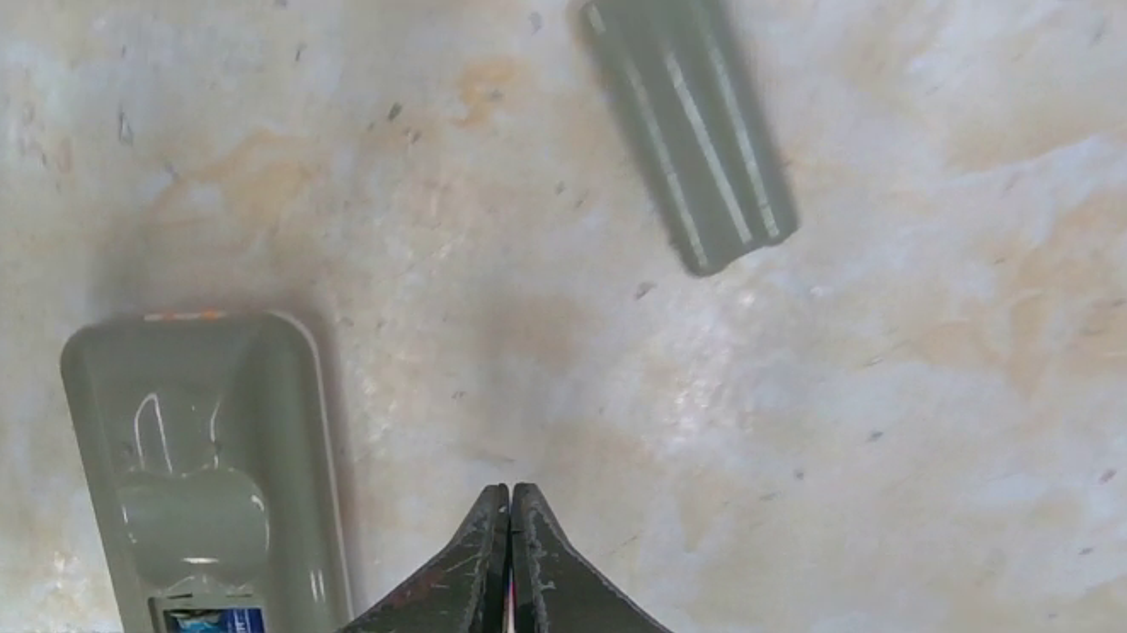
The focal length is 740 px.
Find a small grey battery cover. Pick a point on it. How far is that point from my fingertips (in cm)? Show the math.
Where the fingertips would meet: at (511, 498), depth ≈ 14.9 cm
Small grey battery cover: at (659, 26), depth ≈ 13.8 cm
Forward = object depth − fingertip depth = 13.8 − 14.9 = -1.1 cm
Right of the fingertips ≈ 2.8 cm
Down from the fingertips ≈ -9.0 cm
Total distance = √(forward² + right² + down²) = √((-1.1)² + 2.8² + (-9.0)²) = 9.5 cm
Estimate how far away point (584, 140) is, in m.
0.144
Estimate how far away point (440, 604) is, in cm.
8.6
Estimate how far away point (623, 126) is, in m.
0.143
